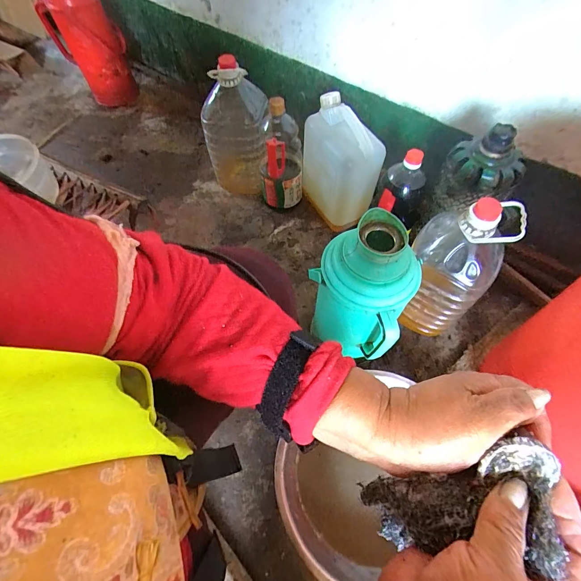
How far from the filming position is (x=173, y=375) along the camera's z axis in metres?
0.24

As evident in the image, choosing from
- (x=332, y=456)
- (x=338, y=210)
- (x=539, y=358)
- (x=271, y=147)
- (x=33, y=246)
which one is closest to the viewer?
(x=33, y=246)

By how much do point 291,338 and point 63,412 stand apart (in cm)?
13.9

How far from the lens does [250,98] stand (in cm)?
79.1

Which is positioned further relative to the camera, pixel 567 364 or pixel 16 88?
pixel 16 88

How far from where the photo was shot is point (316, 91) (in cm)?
94.1

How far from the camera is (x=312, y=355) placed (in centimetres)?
22.8

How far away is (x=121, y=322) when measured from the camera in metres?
0.20

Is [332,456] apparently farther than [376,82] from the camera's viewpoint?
No

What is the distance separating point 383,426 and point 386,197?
0.58 meters

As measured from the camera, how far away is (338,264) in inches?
19.35

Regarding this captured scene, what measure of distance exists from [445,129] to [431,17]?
0.832 ft

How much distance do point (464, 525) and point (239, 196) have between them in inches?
35.95

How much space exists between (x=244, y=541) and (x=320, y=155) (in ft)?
2.73

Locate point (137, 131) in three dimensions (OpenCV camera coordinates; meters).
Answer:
(-0.517, -0.539, 1.111)

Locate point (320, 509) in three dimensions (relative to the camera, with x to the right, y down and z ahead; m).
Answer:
(0.054, 0.399, 0.597)

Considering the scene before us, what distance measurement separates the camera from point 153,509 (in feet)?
0.54

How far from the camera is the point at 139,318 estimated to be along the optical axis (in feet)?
0.69

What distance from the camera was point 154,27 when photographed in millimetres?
1086

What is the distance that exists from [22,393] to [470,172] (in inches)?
26.92

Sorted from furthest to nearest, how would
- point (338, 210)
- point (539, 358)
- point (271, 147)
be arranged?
point (338, 210) → point (271, 147) → point (539, 358)

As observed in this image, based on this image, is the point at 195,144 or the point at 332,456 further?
the point at 195,144

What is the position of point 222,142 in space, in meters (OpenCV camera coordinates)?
(-0.175, -0.380, 0.845)
